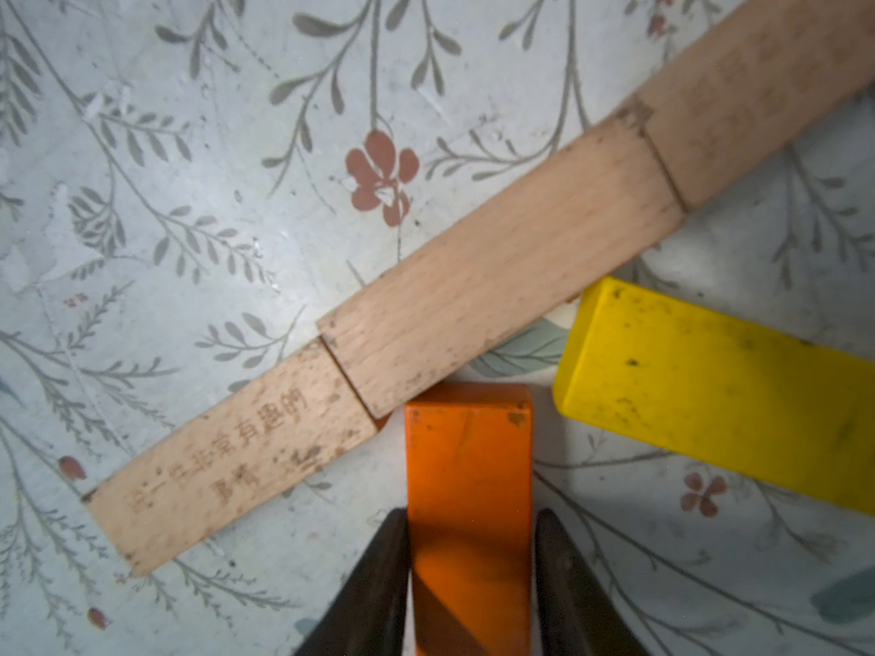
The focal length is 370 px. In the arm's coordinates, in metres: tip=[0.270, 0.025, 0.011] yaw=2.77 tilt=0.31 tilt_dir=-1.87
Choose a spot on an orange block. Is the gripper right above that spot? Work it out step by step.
Orange block: pixel (470, 455)
Spot straight below the gripper: (476, 531)
Offset right in the picture ≈ -0.001 m
Offset up in the picture ≈ 0.024 m
Picture right, in the arm's axes = (cos(yaw), sin(yaw)) = (cos(2.77), sin(2.77)) = (-0.932, 0.363)
Picture up, in the arm's axes = (-sin(yaw), cos(yaw)) = (-0.363, -0.932)
Move = offset right · picture right + offset up · picture up = -0.001 · (-0.932, 0.363) + 0.024 · (-0.363, -0.932) = (-0.008, -0.023) m
Goal = tip + move = (0.270, 0.025) + (-0.008, -0.023) = (0.262, 0.002) m
Length of the move = √((-0.008)² + (-0.023)²) = 0.024 m
Lined up (within 0.02 m)? 0.024 ≥ 0.02, so no
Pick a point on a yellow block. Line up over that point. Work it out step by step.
Yellow block: pixel (763, 408)
Spot straight below the gripper: (476, 531)
Offset right in the picture ≈ 0.060 m
Offset up in the picture ≈ 0.036 m
Picture right, in the arm's axes = (cos(yaw), sin(yaw)) = (cos(2.77), sin(2.77)) = (-0.932, 0.363)
Picture up, in the arm's axes = (-sin(yaw), cos(yaw)) = (-0.363, -0.932)
Move = offset right · picture right + offset up · picture up = 0.060 · (-0.932, 0.363) + 0.036 · (-0.363, -0.932) = (-0.069, -0.012) m
Goal = tip + move = (0.270, 0.025) + (-0.069, -0.012) = (0.201, 0.013) m
Length of the move = √((-0.069)² + (-0.012)²) = 0.070 m
Lined up before the move (within 0.02 m)? 0.070 ≥ 0.02, so no
